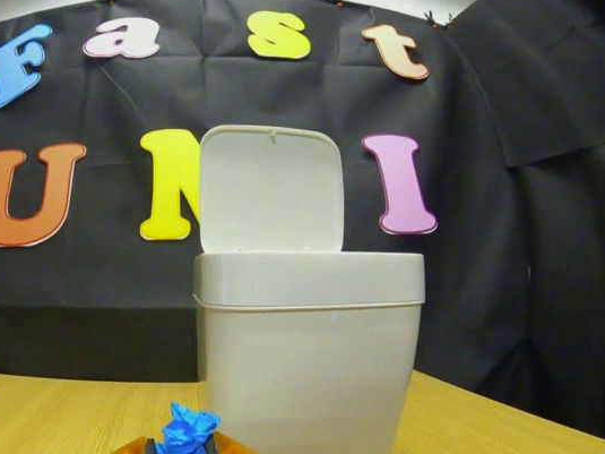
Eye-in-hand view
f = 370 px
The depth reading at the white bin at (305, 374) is 23.5 cm.
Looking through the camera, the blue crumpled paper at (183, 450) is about 11.0 cm away.
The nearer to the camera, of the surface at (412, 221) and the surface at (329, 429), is the surface at (329, 429).
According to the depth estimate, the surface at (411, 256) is 27.9 cm from the camera.
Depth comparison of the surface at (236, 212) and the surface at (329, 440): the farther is the surface at (236, 212).
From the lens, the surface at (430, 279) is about 86.5 cm away.
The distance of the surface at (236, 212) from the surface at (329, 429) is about 28.7 cm.
